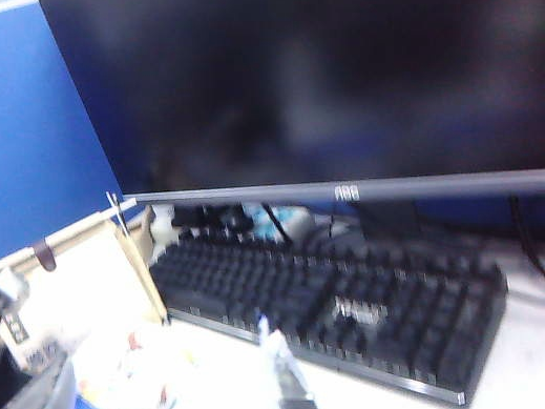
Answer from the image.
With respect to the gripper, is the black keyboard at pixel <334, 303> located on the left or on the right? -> That's right.
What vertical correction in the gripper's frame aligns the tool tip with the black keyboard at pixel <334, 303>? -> The gripper should go 0.276 m down.
